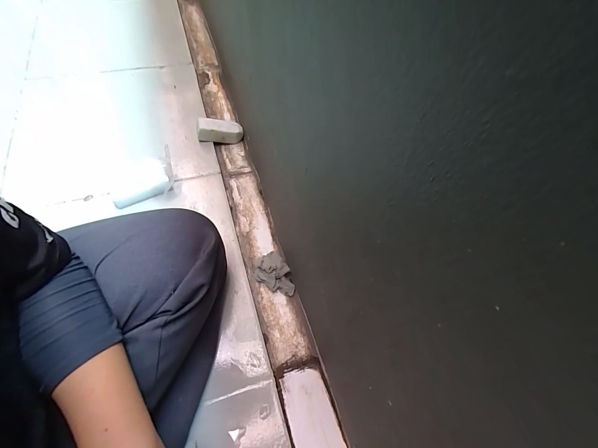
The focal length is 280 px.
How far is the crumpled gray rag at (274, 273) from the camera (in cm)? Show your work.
Endpoints: (274, 251), (274, 292)
True span ≈ 7.2 cm
Span in pixels = 292 − 251 = 41 px
Depth = focal length × true span ÷ span in pixels = 280 × 7.2 ÷ 41 = 49.2 cm
